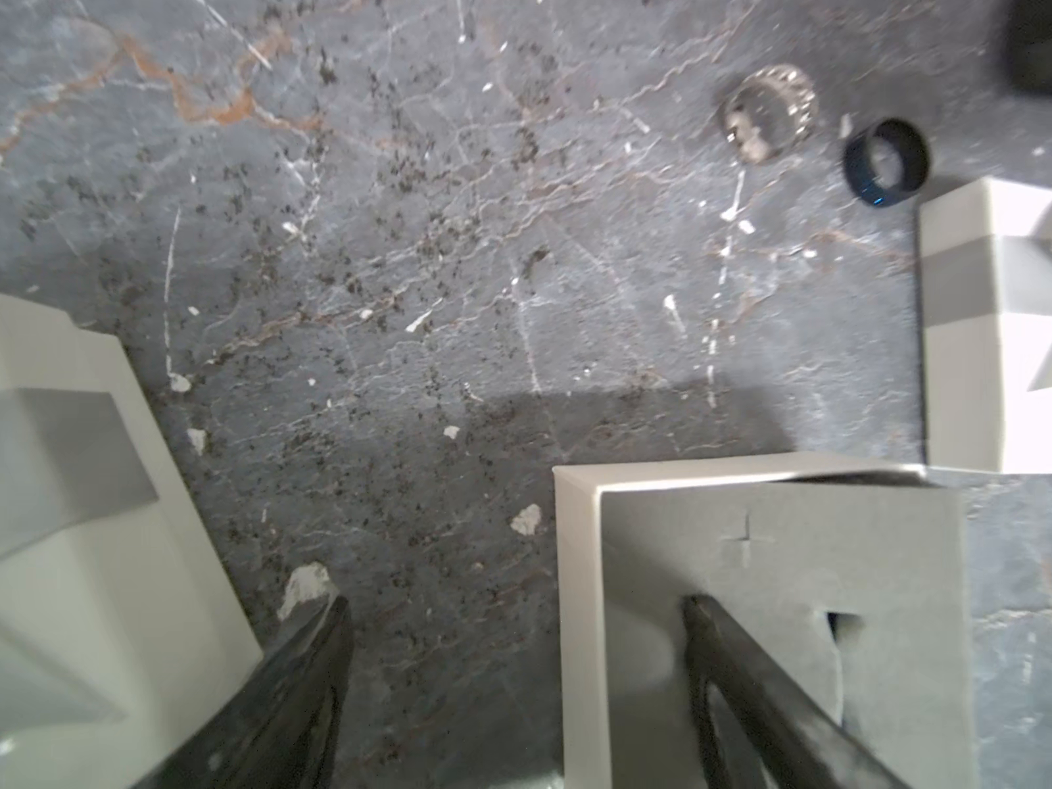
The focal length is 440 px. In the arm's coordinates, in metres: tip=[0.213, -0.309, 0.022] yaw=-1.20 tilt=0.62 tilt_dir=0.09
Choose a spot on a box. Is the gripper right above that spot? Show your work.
Box: pixel (578, 615)
Going straight down, the gripper lands at: (510, 607)
Error right in the picture ≈ 0.011 m
Error up in the picture ≈ 0.004 m
Picture right, in the arm's axes = (cos(yaw), sin(yaw)) = (cos(-1.20), sin(-1.20)) = (0.362, -0.932)
Picture up, in the arm's axes = (-sin(yaw), cos(yaw)) = (0.932, 0.362)
Move = error right · picture right + error up · picture up = 0.011 · (0.362, -0.932) + 0.004 · (0.932, 0.362) = (0.008, -0.009) m
Goal = tip + move = (0.213, -0.309) + (0.008, -0.009) = (0.221, -0.318) m
Distance to move = √(0.008² + (-0.009)²) = 0.012 m
Lined up (within 0.02 m)? 0.012 < 0.02, so yes
